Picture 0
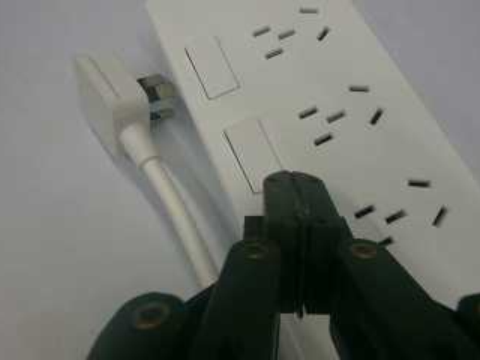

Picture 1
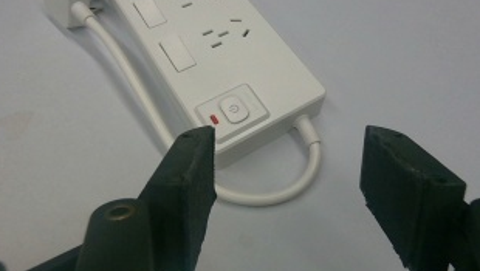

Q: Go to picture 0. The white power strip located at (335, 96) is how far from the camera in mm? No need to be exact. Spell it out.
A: one hundred twenty-six millimetres
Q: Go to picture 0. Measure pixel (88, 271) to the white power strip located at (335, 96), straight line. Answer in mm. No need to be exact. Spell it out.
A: one hundred twenty-seven millimetres
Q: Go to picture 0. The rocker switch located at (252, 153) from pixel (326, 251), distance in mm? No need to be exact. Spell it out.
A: sixty millimetres
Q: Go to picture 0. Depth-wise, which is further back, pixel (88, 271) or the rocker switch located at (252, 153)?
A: pixel (88, 271)
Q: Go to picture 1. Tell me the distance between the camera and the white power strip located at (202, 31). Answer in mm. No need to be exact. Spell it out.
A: two hundred thirty-two millimetres
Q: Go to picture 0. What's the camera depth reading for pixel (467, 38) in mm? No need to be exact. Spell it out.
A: one hundred fifty-four millimetres
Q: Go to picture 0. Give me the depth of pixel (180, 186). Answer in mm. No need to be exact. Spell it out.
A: one hundred fifty millimetres
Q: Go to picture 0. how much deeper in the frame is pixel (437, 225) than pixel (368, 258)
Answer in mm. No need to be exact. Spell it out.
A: forty-four millimetres
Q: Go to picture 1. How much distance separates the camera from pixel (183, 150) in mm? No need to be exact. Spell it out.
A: eighty-seven millimetres
